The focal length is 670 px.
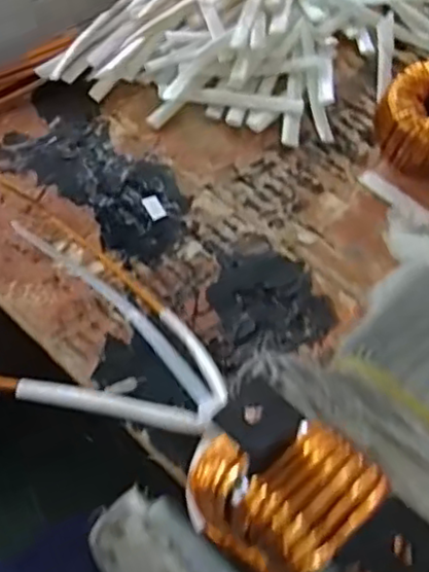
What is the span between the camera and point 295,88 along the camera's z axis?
0.497 metres

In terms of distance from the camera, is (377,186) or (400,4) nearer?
(377,186)

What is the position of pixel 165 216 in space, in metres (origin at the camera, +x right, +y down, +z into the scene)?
(-0.035, -0.046, 0.446)

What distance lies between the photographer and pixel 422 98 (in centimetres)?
45.5

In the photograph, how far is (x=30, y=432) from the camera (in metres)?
1.133

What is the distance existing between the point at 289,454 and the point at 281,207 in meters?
0.282

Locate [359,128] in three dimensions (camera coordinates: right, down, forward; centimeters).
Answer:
(10.1, -11.3, 49.4)

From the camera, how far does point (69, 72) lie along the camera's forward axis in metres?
0.487

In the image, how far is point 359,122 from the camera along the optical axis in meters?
0.497

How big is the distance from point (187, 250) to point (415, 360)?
7.43 inches

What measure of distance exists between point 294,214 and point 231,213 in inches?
1.63

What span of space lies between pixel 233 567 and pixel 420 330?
0.127 meters

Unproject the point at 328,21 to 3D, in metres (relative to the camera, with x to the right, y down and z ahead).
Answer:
(0.083, -0.199, 0.516)

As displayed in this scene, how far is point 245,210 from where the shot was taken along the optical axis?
1.486 ft

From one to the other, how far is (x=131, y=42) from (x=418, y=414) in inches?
13.84

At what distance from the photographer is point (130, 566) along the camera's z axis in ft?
0.759

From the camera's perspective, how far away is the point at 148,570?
0.230 metres

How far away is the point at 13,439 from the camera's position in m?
1.134

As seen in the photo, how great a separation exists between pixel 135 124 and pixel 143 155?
3.0 cm
